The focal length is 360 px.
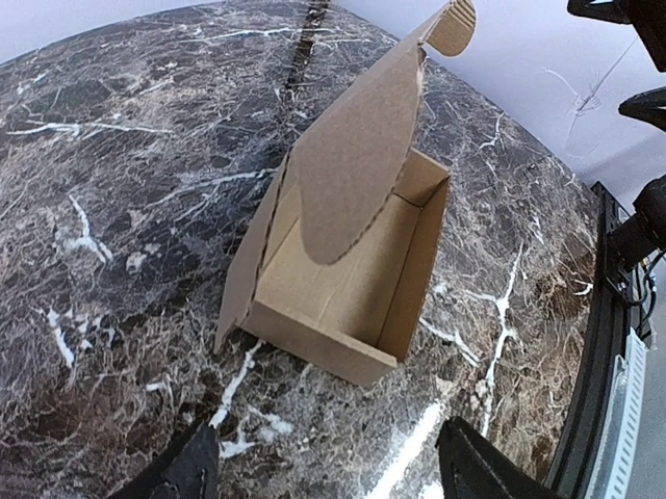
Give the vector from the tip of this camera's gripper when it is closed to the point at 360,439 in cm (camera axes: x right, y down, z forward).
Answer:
(1.9, 5.8, 9.9)

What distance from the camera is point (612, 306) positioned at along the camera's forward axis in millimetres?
344

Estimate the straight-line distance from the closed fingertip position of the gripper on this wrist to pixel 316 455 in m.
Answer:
0.107

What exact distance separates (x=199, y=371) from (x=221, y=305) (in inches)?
1.75

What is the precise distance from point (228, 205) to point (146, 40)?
0.980ft

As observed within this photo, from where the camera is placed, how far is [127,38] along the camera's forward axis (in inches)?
13.90

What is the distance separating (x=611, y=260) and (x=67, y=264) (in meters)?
0.596

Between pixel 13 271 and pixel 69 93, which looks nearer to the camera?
pixel 13 271

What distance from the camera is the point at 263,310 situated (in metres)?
0.177

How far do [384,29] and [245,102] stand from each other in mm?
461

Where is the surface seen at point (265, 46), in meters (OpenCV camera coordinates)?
(-0.078, -0.273, 0.419)

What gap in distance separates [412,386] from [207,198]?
0.648 ft

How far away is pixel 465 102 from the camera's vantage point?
50.6 centimetres

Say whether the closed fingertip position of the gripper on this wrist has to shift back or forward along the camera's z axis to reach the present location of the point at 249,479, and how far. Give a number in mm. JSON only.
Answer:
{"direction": "forward", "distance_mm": 69}

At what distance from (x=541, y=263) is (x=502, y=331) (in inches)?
4.79

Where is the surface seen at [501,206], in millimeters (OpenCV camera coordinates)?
(200, -51, 369)

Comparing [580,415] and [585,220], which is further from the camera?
[585,220]

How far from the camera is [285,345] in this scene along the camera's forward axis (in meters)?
0.200

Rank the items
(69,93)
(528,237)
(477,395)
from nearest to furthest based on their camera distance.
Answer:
1. (477,395)
2. (69,93)
3. (528,237)

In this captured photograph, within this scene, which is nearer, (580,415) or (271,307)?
(271,307)

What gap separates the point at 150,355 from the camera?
0.599ft

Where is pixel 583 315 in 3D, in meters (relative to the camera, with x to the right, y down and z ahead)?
(0.284, 0.071, 0.316)

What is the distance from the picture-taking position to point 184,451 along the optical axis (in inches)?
2.79

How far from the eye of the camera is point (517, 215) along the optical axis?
0.369m

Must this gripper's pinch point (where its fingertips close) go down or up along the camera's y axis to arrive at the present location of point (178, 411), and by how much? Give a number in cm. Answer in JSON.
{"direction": "down", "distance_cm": 3.3}

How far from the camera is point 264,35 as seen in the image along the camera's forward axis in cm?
43.9

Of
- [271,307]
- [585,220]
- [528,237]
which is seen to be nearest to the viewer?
[271,307]
